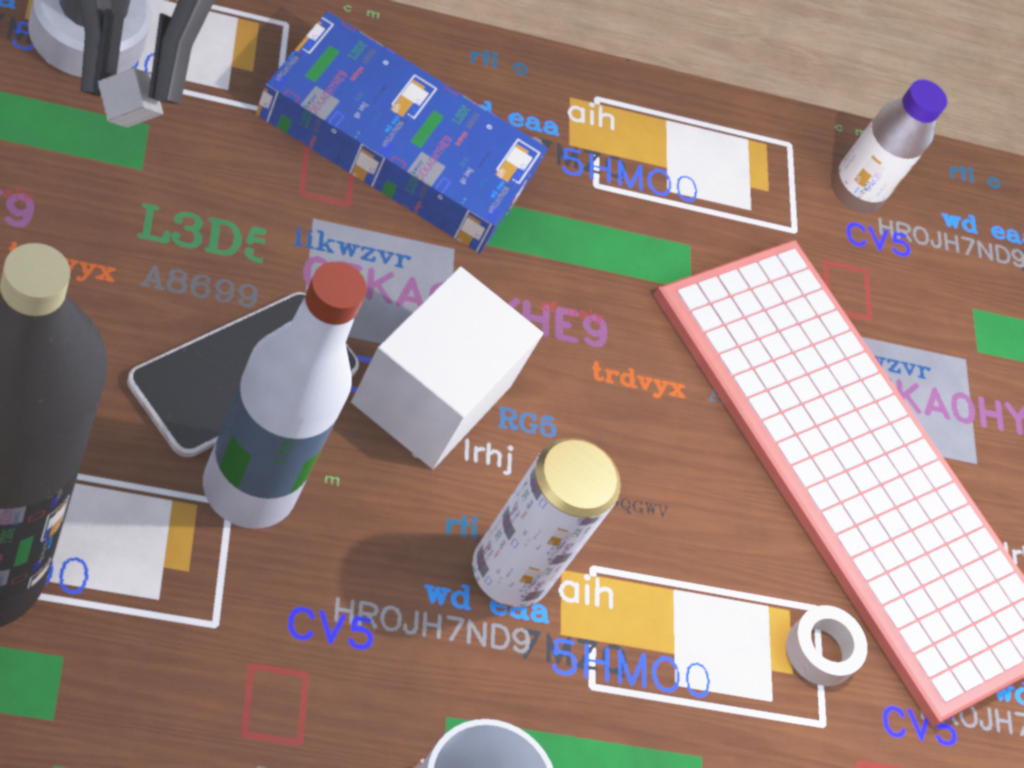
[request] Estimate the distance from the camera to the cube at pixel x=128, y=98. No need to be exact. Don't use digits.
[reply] ninety-six centimetres
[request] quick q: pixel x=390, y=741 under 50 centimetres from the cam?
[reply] no
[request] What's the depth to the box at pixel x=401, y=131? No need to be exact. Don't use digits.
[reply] one hundred forty-two centimetres
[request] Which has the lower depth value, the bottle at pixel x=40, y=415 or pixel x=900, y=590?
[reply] the bottle at pixel x=40, y=415
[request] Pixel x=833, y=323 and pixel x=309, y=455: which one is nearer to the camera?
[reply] pixel x=309, y=455
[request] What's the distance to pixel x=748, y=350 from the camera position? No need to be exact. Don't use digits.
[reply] one hundred forty-four centimetres
